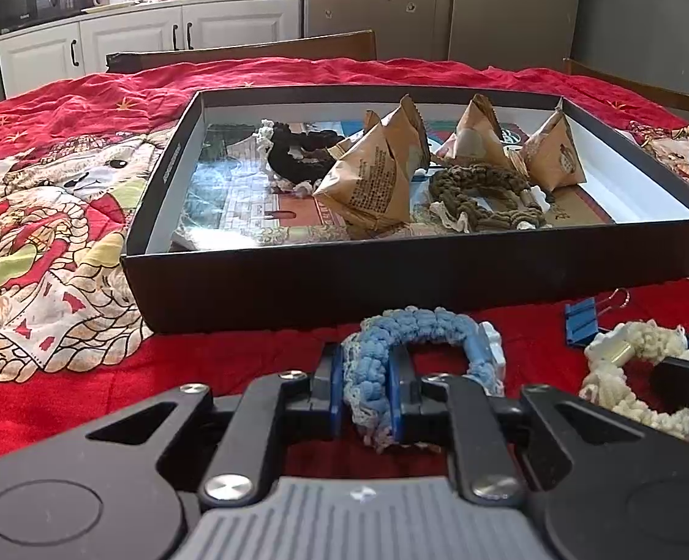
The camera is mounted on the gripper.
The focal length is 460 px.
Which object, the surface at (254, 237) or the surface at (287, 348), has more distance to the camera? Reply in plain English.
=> Looking at the surface at (254, 237) and the surface at (287, 348), the one further back is the surface at (254, 237).
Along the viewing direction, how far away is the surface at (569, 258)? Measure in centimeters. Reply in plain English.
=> The surface at (569, 258) sits 18.6 centimeters from the camera.
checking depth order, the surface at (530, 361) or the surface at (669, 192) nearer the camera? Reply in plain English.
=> Checking the surface at (530, 361) against the surface at (669, 192), the one with less depth is the surface at (530, 361).
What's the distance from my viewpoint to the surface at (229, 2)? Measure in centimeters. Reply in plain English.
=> Measured from the camera, the surface at (229, 2) is 141.7 centimeters away.
